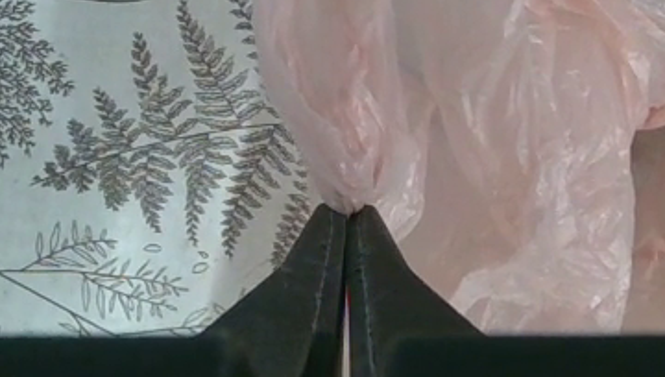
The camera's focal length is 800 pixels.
Work out how much farther the surface at (268, 257) lies from the camera than the surface at (564, 237) does. Answer: Estimated 87 mm.
Work out how much farther the surface at (106, 108) lies from the camera than the surface at (431, 268) does. Answer: Estimated 72 mm.
Tell me the distance from the viewpoint to the surface at (246, 117). Answer: Looks like 260 mm.
camera to the surface at (261, 274) distance pls Answer: Approximately 267 mm.
Tell me how far into the scene the surface at (133, 196) sits, measured from the camera. Answer: Roughly 248 mm.
how far apart the surface at (133, 196) and the surface at (268, 257) Answer: Close to 49 mm.
How much distance lies between the surface at (564, 237) and the surface at (246, 117), point to point? Answer: They're about 118 mm apart.
